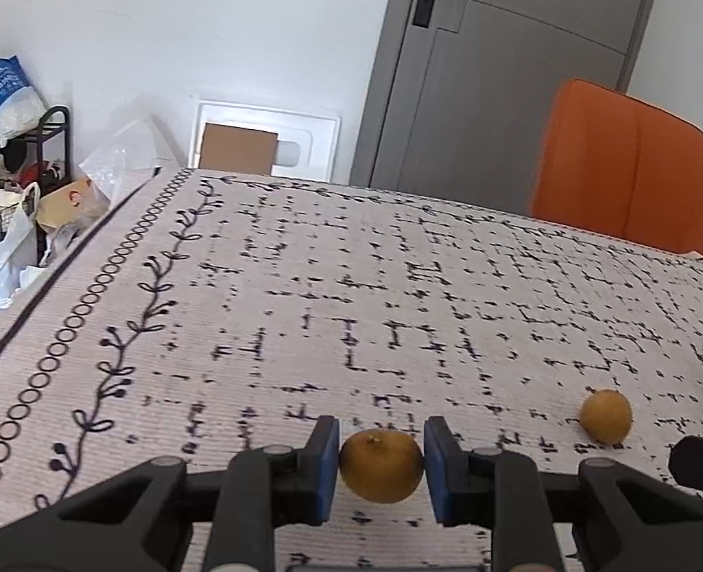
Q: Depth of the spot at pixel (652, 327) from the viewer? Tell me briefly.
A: That's 1.1 ft.
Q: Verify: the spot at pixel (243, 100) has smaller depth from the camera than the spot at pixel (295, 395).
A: No
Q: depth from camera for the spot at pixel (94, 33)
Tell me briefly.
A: Its depth is about 4.6 ft.
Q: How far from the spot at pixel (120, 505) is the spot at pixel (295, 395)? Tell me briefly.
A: Roughly 0.4 ft.
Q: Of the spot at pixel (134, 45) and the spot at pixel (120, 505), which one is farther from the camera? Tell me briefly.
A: That would be the spot at pixel (134, 45).
